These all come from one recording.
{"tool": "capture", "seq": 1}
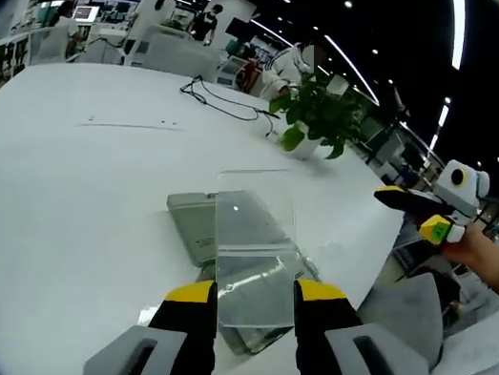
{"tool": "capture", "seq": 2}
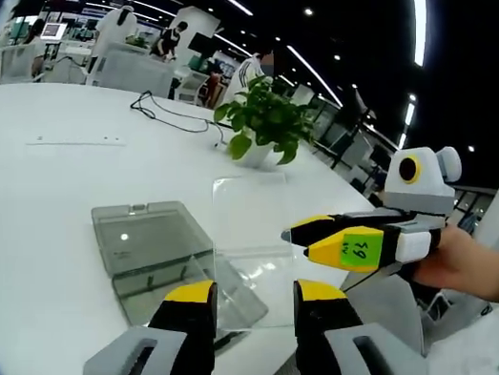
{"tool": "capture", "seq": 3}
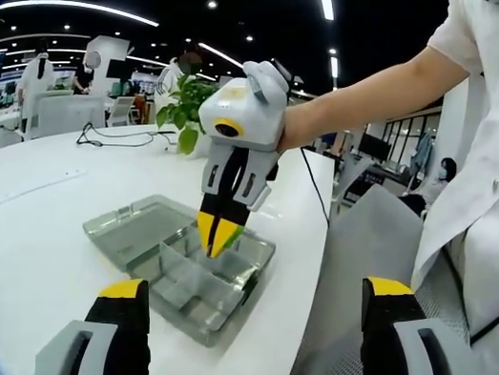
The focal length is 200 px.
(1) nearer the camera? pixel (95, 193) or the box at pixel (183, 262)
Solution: the box at pixel (183, 262)
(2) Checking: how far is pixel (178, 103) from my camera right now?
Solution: roughly 67.4 cm
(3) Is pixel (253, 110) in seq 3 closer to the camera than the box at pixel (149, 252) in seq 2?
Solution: yep
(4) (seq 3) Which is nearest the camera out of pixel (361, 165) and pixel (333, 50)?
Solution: pixel (361, 165)
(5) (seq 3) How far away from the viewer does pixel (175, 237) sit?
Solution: roughly 24.1 cm
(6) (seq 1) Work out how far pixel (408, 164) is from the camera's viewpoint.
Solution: roughly 401.1 cm
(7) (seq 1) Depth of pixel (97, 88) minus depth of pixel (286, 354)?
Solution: roughly 25.2 cm
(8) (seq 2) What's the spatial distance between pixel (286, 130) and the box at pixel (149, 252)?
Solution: roughly 54.0 cm
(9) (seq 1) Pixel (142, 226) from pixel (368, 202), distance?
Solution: roughly 91.6 cm
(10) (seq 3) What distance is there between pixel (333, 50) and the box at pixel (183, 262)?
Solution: roughly 467.7 cm
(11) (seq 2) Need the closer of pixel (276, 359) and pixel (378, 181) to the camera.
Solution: pixel (276, 359)
